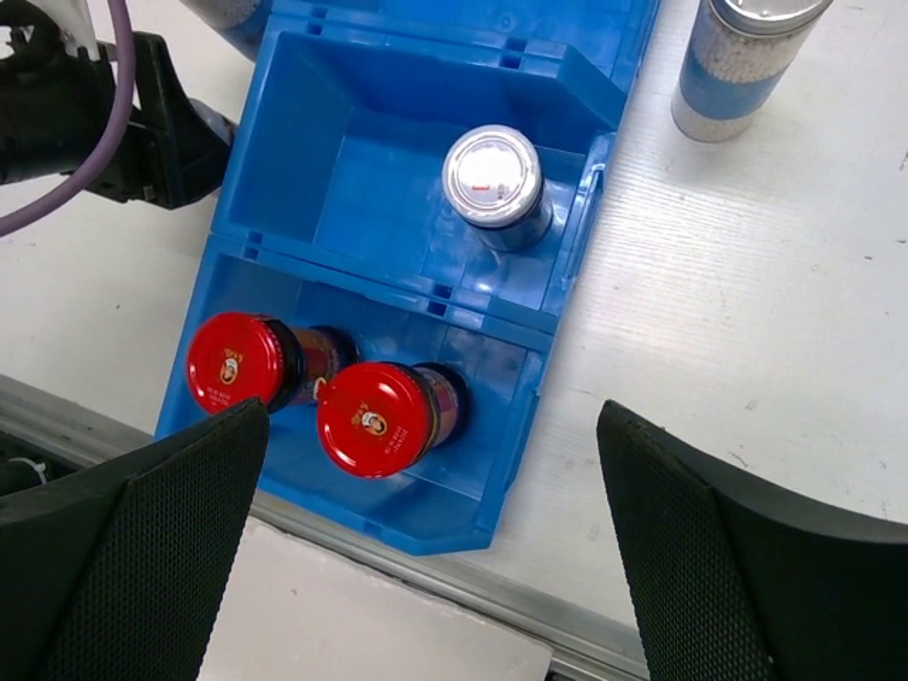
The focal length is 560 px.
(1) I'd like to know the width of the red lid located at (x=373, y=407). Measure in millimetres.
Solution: Approximately 66 millimetres.
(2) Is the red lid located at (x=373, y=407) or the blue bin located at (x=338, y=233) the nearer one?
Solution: The closer one is the red lid.
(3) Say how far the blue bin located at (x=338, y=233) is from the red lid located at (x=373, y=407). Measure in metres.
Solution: My estimate is 0.213 metres.
